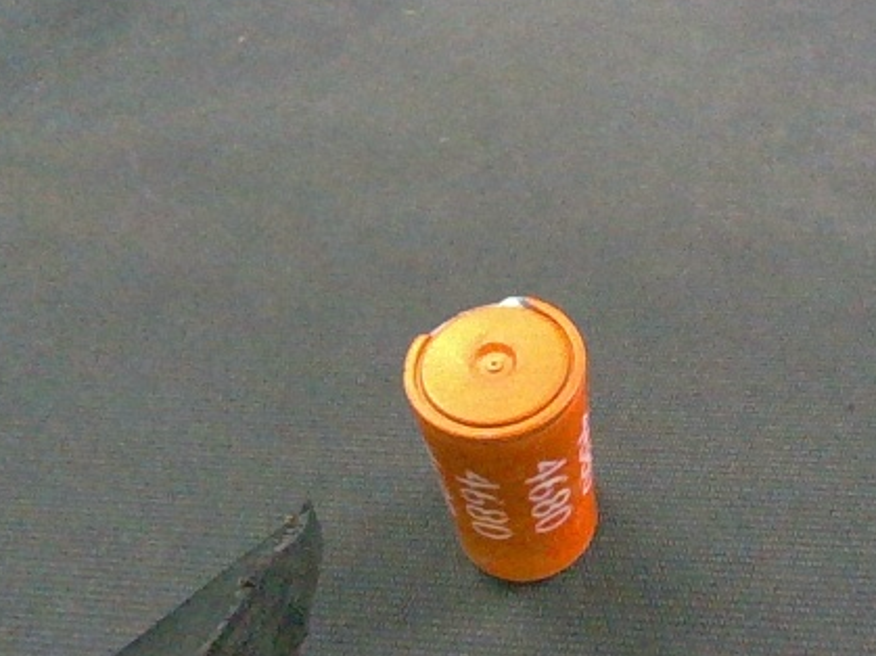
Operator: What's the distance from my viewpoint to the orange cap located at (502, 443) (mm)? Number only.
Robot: 200
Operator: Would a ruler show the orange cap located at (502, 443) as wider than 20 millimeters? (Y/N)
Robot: Y
